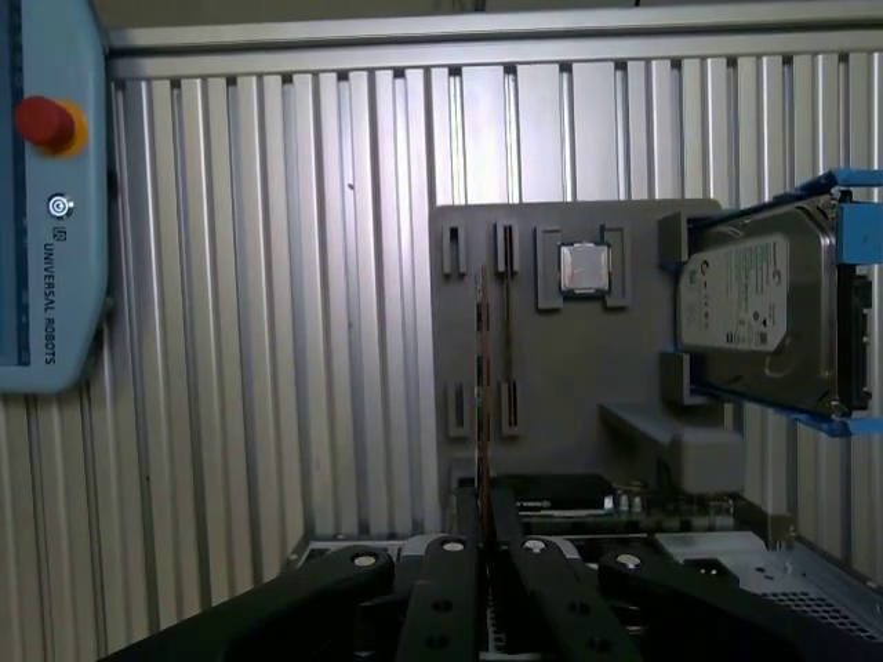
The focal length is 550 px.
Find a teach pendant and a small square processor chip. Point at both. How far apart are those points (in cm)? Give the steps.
Teach pendant: pixel (48, 207), depth ≈ 35.1 cm
Small square processor chip: pixel (582, 269), depth ≈ 37.2 cm
Difference across the image ≈ 35.4 cm
Depth difference = 37.2 − 35.1 = 2.1 cm
Distance = √(difference across the image² + depth difference²) = √(35.4² + 2.1²) = 35.5 cm
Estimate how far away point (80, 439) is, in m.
0.395
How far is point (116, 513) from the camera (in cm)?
39.9
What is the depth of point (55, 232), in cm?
35.2
